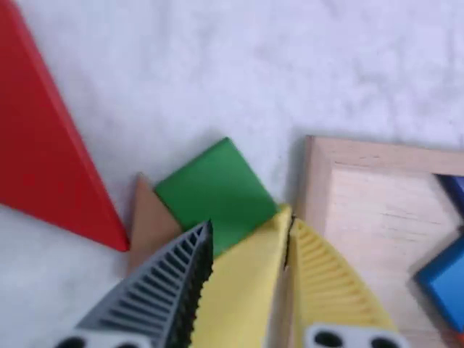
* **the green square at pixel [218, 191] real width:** 3.4cm
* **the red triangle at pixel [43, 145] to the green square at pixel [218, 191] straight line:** 6.3cm
